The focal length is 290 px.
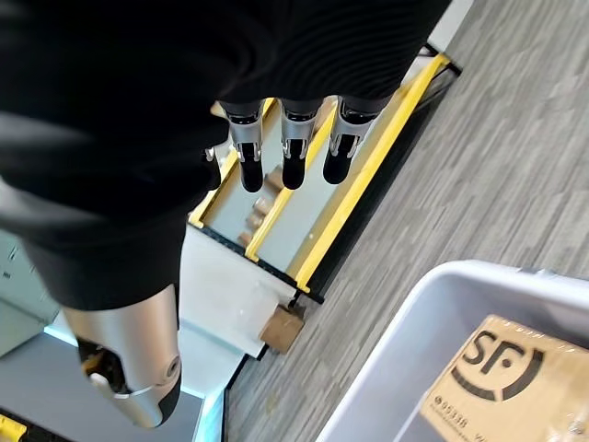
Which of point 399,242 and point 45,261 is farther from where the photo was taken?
point 399,242

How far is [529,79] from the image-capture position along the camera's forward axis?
936 mm

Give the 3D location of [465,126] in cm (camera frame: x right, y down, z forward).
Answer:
(71.6, -42.5, 112.9)

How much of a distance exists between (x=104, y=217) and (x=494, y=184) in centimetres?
104.1

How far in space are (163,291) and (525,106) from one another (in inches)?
47.88

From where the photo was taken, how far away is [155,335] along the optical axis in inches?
2.65

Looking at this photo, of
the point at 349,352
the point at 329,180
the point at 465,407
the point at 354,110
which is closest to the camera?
the point at 354,110

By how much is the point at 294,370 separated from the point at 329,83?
1438mm

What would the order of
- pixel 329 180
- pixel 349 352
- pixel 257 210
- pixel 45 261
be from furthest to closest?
pixel 257 210
pixel 349 352
pixel 329 180
pixel 45 261

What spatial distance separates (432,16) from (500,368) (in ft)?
0.863

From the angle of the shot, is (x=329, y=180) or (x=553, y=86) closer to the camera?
(x=329, y=180)

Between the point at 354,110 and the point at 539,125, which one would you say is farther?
the point at 539,125

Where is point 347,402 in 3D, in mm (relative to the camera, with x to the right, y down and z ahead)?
(68, 170, 297)

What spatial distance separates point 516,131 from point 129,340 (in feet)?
3.779

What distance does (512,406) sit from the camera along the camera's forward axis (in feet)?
0.678

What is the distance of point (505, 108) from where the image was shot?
0.973 metres

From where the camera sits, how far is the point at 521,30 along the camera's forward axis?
3.666 feet

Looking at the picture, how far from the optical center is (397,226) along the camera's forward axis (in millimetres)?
1191

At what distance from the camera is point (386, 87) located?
89mm

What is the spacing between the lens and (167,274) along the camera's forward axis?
6.4cm

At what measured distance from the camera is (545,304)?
20.7 cm

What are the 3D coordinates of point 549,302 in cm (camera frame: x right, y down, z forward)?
(18.7, 4.6, 20.1)

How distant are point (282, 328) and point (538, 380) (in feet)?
4.681
